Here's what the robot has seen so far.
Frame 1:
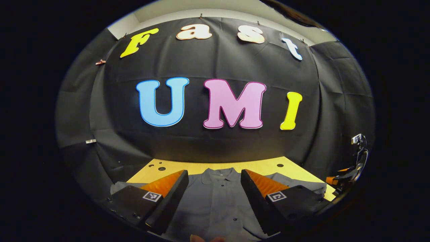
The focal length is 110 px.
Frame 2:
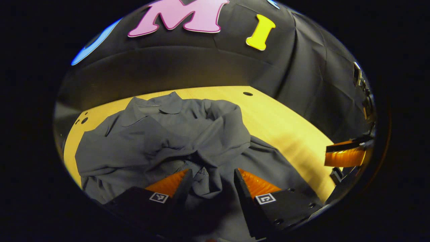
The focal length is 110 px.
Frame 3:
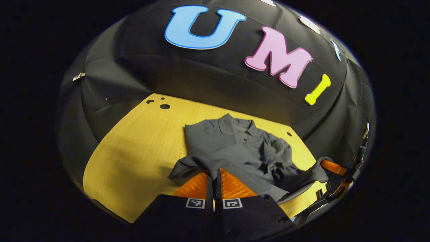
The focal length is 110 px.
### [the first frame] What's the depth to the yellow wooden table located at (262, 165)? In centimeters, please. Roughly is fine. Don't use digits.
sixty-five centimetres

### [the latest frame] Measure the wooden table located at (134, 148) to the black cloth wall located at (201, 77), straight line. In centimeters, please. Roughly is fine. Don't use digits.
forty-four centimetres

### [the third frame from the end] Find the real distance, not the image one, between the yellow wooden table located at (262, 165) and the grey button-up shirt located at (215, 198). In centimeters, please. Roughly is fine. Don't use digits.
forty-four centimetres

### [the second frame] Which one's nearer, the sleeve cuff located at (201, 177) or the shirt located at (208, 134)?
the sleeve cuff

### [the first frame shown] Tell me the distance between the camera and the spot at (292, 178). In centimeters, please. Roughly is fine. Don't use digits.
forty-three centimetres

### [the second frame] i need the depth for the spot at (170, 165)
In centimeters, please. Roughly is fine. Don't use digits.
fifteen centimetres

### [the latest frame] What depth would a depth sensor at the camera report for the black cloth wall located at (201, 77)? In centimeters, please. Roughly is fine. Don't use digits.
forty-seven centimetres

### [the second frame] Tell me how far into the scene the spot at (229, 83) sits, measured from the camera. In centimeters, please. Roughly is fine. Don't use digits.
fifty-six centimetres

